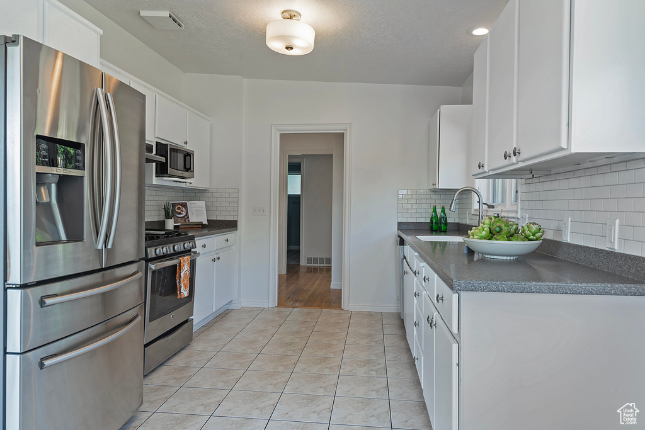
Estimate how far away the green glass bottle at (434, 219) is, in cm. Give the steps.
Opposite edges: (434, 205), (435, 231)
Physical size ~ 27.7 cm
Apparent size = sqrt((435 - 434)**2 + (231 - 205)**2) = 26 px
Focal length ~ 380 px
Depth = focal length * physical size / apparent size = 380 * 27.7 / 26 = 404.8 cm
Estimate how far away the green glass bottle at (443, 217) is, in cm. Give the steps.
Opposite edges: (443, 205), (443, 232)
Physical size ~ 27.9 cm
Apparent size = 232 - 205 = 27 px
Depth = focal length * physical size / apparent size = 380 * 27.9 / 27 = 392.7 cm
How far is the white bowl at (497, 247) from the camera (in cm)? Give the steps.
Opposite edges: (462, 238), (541, 243)
Physical size ~ 36.6 cm
Apparent size = sqrt((541 - 462)**2 + (243 - 238)**2) = 79 px
Depth = focal length * physical size / apparent size = 380 * 36.6 / 79 = 176.1 cm
